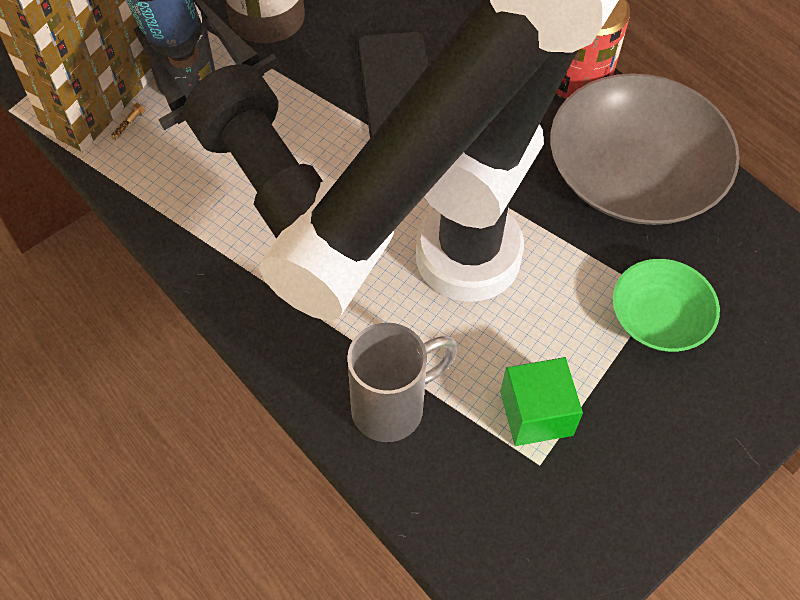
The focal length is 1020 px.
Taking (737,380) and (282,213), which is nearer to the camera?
(282,213)

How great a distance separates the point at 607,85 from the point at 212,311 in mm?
477

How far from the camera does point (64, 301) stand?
191.7 cm

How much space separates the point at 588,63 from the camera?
1.065 metres

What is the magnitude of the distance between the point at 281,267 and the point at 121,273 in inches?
47.57

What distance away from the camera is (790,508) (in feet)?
5.695

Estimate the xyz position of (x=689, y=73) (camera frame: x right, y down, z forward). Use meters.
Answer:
(0.391, -0.306, 1.384)

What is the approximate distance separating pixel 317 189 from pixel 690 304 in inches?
15.29

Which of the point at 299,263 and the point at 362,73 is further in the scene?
the point at 362,73

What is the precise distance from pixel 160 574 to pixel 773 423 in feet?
3.563

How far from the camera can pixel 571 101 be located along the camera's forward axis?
3.512 feet

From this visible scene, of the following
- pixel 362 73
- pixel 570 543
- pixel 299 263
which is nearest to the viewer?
pixel 299 263

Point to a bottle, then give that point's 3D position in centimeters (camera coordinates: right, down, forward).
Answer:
(170, 28), at (-20.7, -24.5, 92.5)

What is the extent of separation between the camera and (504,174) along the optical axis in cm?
84.6

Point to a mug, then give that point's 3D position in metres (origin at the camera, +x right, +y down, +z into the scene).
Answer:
(392, 369), at (-0.007, 0.064, 0.936)

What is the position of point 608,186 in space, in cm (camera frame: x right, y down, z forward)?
(21.6, -11.8, 106.3)

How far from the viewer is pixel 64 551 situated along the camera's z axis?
1684mm

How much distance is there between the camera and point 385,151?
2.481 feet

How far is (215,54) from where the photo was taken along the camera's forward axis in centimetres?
115.1
